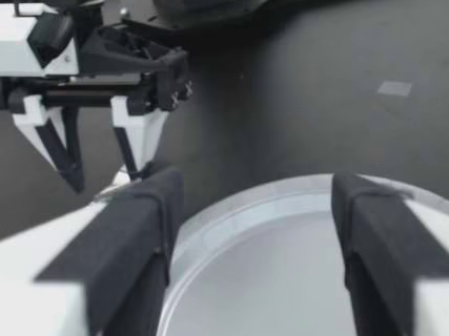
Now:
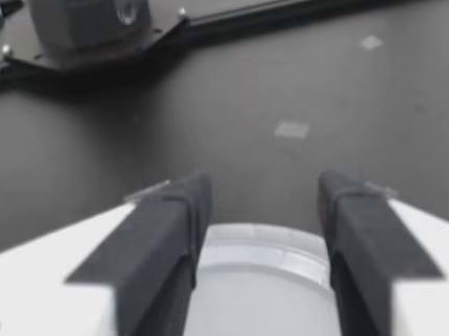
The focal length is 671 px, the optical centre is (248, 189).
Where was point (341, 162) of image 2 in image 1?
[443, 120]
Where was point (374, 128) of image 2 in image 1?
out of view
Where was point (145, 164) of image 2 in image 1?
[249, 119]
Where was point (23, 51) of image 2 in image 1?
[139, 14]
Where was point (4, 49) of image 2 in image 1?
[122, 12]
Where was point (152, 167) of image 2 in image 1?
[256, 122]
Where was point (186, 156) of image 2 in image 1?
[289, 113]
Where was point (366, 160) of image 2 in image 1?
out of view
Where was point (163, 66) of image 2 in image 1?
[270, 27]
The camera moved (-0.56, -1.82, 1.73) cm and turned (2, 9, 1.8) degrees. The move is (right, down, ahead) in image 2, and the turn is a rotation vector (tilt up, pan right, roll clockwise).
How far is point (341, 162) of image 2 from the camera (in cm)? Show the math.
Same point in image 1: (443, 120)
Lens distortion: small
Corrected for the turn = (443, 120) rotated by (-2, -9, -1.8) degrees = (331, 141)
Parallax in y = 141 - 162 = -21 px
Pixels from centre = 141 - 189 = -48 px
Depth = (focal length * move down - pixels from centre * move ahead) / parallax = (671 * (-1.82) - (-48) * 1.73) / (-21) = (-1221.22 - (-83.04)) / (-21) = -1138.18 / (-21) = 54.2 cm
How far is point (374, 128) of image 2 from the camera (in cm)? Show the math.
Same point in image 1: out of view, so can't triangulate
Estimated depth ≈ 57.3 cm
